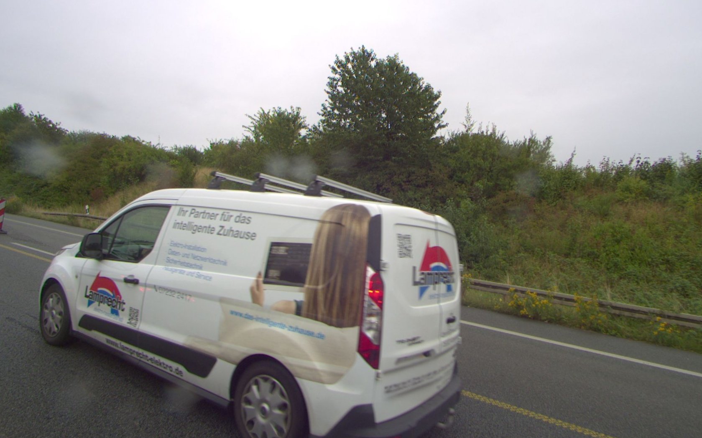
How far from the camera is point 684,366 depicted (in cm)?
701

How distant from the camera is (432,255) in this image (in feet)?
8.44

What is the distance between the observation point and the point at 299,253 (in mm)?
2740

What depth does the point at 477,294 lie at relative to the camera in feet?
10.9

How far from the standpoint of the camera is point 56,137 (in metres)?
50.1

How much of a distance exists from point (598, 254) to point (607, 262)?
613mm

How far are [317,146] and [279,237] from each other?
2304cm

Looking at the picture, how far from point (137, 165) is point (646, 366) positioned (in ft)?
131

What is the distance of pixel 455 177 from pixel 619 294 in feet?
35.4

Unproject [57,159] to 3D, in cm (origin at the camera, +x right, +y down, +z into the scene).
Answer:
(-2816, -547, 4134)

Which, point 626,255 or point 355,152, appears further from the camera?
point 355,152

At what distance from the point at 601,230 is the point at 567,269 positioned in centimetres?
248

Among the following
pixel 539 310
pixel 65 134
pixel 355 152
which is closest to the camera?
pixel 539 310

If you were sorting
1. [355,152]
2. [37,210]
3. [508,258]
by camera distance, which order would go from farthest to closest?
[37,210] > [355,152] > [508,258]

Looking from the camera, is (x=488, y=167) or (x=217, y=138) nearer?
(x=488, y=167)

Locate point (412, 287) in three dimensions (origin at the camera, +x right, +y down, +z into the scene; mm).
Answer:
(359, 386, 2374)

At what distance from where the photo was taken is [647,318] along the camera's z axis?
9811 mm

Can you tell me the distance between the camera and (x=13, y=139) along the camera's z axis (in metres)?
48.8

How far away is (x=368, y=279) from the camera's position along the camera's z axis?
2412 mm

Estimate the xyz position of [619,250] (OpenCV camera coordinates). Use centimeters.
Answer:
(979, 109, 1457)

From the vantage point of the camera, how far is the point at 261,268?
114 inches

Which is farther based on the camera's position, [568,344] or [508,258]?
[508,258]

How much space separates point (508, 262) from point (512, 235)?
6.64 feet
